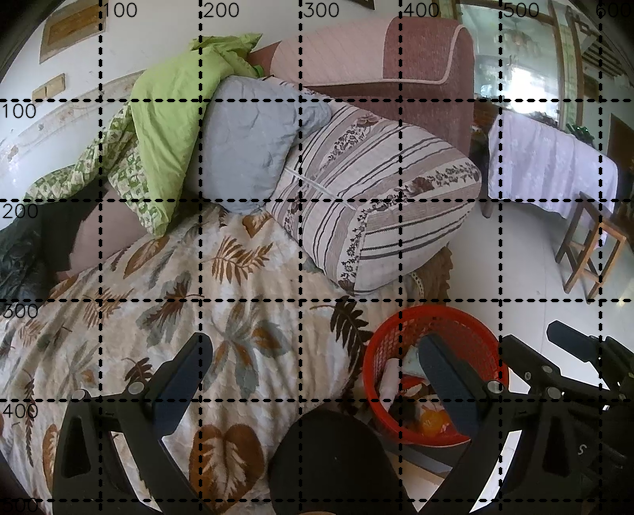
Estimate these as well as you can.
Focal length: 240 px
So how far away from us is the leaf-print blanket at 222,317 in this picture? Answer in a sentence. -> In camera coordinates, the leaf-print blanket at 222,317 has a depth of 358 millimeters.
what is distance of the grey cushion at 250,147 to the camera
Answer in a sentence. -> The camera's distance to the grey cushion at 250,147 comes out to 538 millimeters.
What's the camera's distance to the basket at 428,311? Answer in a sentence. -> From the lens, the basket at 428,311 is about 333 millimeters away.
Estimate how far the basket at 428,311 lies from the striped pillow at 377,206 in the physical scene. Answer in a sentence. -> The distance of the striped pillow at 377,206 from the basket at 428,311 is about 173 millimeters.
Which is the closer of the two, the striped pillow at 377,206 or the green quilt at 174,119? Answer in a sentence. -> Of the striped pillow at 377,206 and the green quilt at 174,119, the shallower in depth is the striped pillow.
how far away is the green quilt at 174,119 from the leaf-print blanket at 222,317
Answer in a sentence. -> distance from the leaf-print blanket at 222,317 to the green quilt at 174,119 is roughly 500 millimeters
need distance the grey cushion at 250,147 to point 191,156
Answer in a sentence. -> The 3D distance between the grey cushion at 250,147 and point 191,156 comes to 184 millimeters.
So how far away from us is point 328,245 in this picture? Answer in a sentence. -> The range from the camera to point 328,245 is 372 millimeters.
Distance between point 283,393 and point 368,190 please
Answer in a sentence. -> The distance from point 283,393 to point 368,190 is 314 millimeters.
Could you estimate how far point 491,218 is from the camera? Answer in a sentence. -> The distance from the camera to point 491,218 is 1384 millimeters.
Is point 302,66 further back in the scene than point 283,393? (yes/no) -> yes
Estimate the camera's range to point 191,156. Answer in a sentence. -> The distance between the lens and point 191,156 is 563 millimeters.
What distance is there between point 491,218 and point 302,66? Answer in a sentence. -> Measured point to point, point 491,218 and point 302,66 are 1558 millimeters apart.
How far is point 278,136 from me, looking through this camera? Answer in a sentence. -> Seen from the camera, point 278,136 lies at a depth of 514 millimeters.
